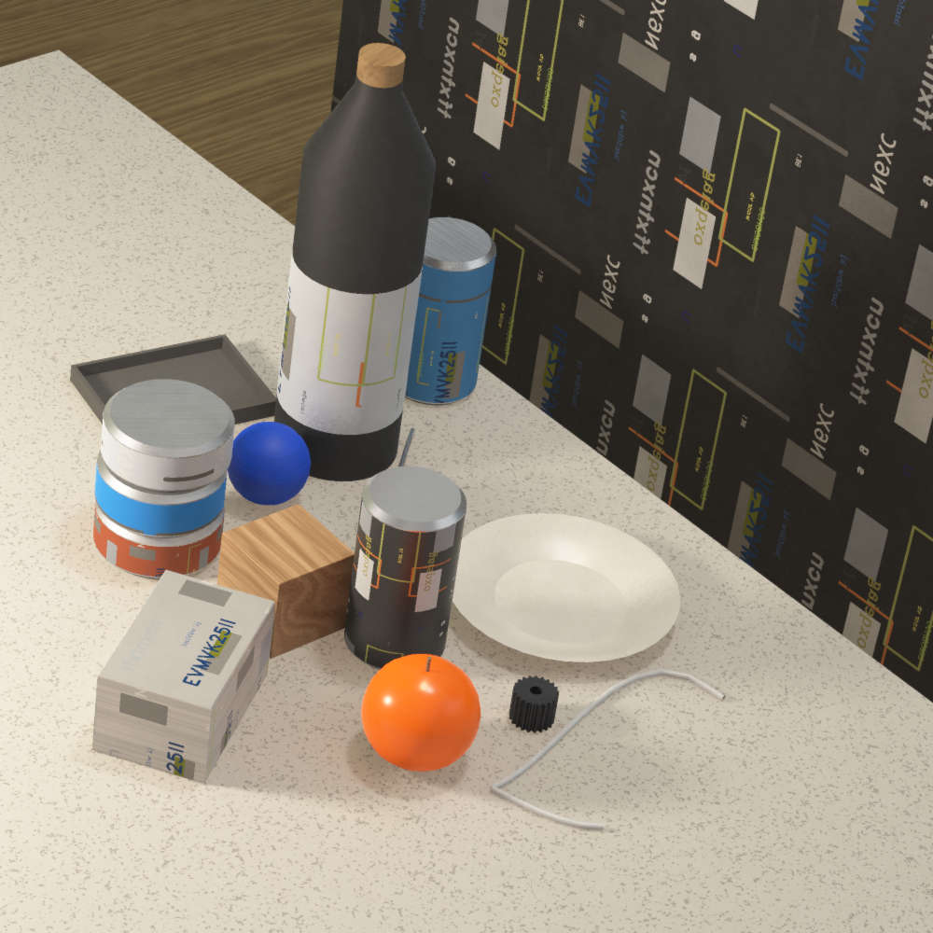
estimated depth of the bottle seen at (356, 274): 219cm
the gear seen at (534, 703) depth: 209cm
straight-line distance the cube seen at (290, 574) to the bottle seen at (356, 274): 22cm
the cube seen at (290, 574) depth (from camera): 210cm
the plate seen at (564, 588) camera distance: 221cm
the spot at pixel (78, 324) distance from viewpoint: 240cm
